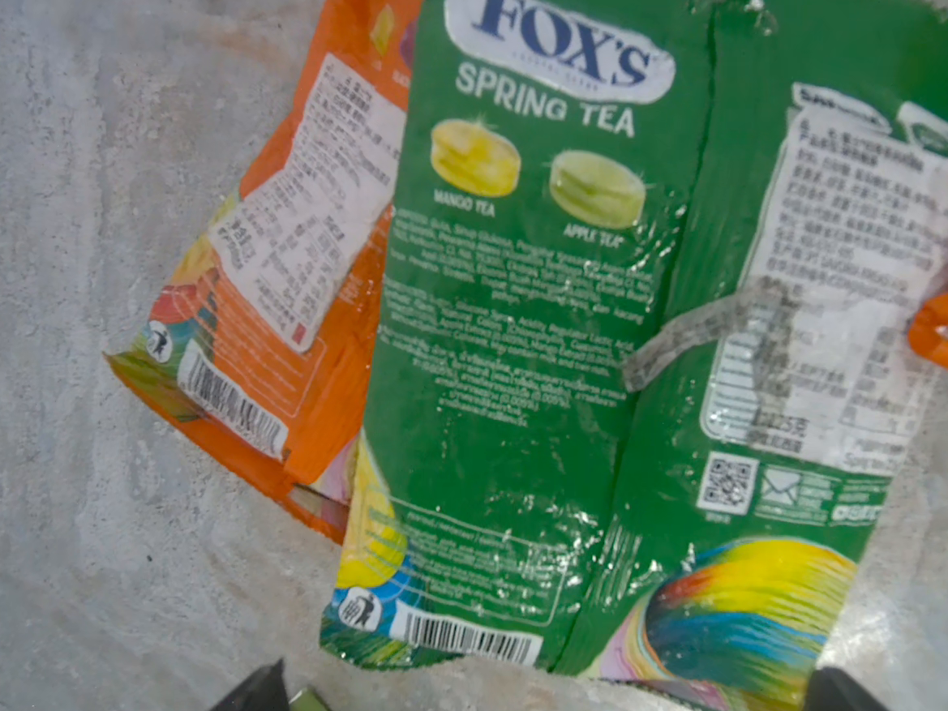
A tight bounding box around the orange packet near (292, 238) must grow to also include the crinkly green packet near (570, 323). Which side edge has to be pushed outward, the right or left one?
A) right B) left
A

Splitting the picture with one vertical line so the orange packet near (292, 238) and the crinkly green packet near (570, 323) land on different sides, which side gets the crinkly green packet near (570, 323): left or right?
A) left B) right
B

